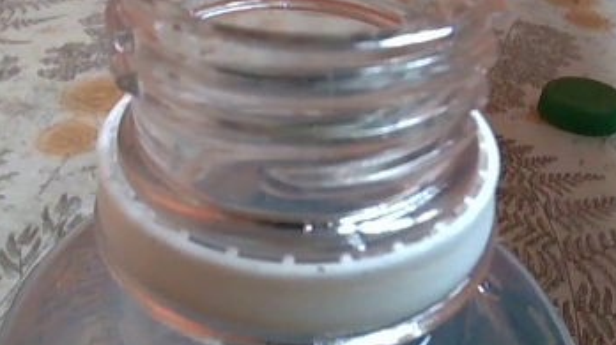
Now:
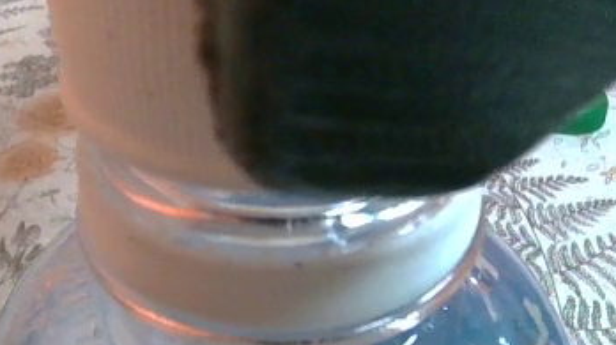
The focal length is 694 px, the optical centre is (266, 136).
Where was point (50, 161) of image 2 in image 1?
[90, 140]
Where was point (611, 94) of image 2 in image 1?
out of view
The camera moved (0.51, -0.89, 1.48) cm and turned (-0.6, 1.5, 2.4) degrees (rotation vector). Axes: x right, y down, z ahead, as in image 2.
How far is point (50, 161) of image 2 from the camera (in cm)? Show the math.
Match in image 1: (90, 140)
Lens distortion: small
Without the rotation = (90, 140) rotated by (0.6, -1.5, -2.4) degrees = (71, 141)
Disparity in x = 71 - 50 = 21 px
Pixels from centre = 71 - 266 = -195 px
Depth = (focal length * move right - pixels from centre * move ahead) / disparity = (694 * 0.51 - (-195) * 1.48) / 21 = (353.94 - (-288.6)) / 21 = 642.54 / 21 = 30.6 cm
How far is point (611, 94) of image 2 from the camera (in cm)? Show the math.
Match in image 1: out of view, so can't triangulate
Depth: about 34.3 cm
